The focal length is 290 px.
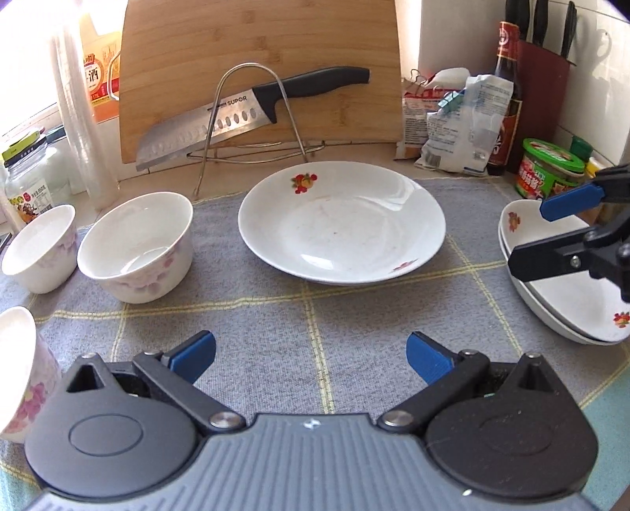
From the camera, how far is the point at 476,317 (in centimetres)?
20.4

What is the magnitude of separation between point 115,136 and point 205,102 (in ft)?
0.576

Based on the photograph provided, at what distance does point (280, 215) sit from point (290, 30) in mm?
226

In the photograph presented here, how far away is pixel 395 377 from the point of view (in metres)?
0.175

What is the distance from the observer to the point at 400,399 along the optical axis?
0.164m

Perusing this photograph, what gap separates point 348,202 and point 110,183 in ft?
1.062

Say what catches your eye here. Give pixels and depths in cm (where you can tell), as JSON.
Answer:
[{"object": "bamboo cutting board", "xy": [260, 47], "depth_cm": 27.2}, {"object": "wire rack", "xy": [281, 95]}, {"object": "grey checked cloth", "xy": [315, 315], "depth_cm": 21.2}, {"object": "single white plate", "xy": [341, 228], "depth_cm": 27.5}]

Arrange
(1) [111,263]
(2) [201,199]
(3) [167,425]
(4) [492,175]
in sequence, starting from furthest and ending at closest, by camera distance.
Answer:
(4) [492,175]
(2) [201,199]
(1) [111,263]
(3) [167,425]

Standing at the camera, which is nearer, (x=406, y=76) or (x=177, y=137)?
(x=177, y=137)

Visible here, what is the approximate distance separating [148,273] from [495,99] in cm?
43.9

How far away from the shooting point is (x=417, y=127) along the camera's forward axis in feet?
1.217

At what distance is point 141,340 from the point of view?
0.192m

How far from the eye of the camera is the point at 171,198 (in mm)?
240

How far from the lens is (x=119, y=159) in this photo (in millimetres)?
358

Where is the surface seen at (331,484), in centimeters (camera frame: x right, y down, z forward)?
(0.3, 3.9, 4.2)

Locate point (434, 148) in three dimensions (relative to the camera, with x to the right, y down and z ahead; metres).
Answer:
(0.163, -0.156, 0.359)

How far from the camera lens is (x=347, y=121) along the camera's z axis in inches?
12.37
